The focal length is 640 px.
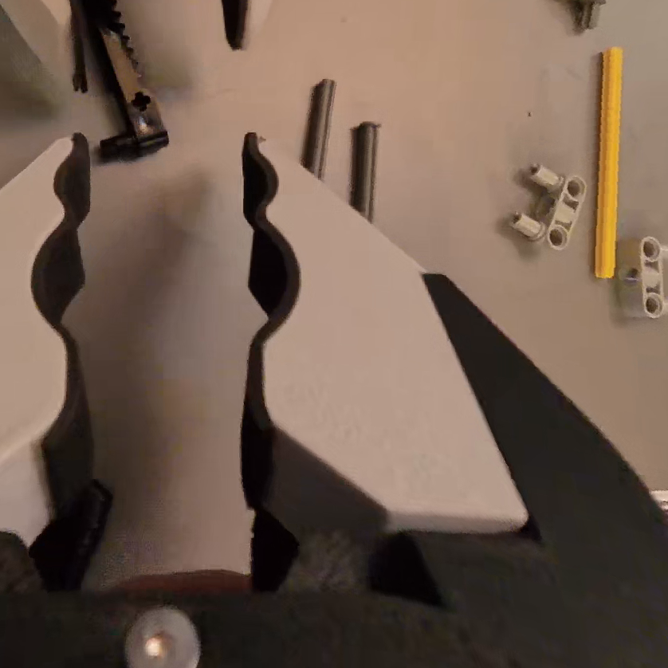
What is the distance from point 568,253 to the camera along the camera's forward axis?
0.702ft

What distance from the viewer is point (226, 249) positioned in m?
0.164

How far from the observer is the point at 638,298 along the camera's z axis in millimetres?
218

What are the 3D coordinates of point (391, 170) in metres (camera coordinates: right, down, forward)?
(0.015, -0.048, 0.185)

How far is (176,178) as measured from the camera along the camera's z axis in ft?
0.511

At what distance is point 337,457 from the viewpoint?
74mm

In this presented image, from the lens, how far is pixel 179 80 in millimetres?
154

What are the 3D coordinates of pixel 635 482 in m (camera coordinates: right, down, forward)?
(0.029, 0.013, 0.080)

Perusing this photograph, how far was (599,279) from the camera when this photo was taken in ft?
0.719

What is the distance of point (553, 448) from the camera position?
81 millimetres

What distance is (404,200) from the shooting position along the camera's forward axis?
0.615 feet
